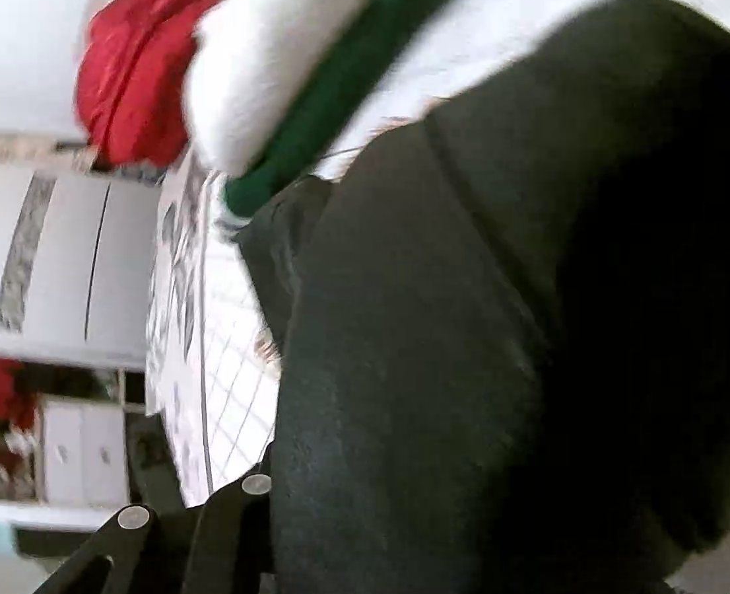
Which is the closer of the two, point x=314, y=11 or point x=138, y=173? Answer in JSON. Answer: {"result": "point x=314, y=11"}
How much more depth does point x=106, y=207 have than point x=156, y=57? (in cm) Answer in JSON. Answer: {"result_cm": 93.0}
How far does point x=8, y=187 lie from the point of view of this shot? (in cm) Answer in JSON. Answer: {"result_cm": 143.5}
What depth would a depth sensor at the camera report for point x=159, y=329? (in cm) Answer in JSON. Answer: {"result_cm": 108.2}
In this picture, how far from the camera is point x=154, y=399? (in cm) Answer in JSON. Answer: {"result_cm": 107.9}
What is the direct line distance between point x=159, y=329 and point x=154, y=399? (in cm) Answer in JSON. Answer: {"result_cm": 21.4}
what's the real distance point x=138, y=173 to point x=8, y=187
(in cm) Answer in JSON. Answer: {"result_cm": 78.8}
